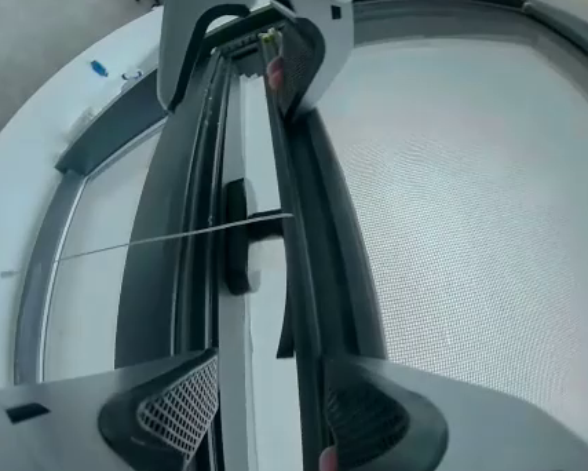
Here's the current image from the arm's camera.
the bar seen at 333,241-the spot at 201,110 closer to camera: bar seen at 333,241
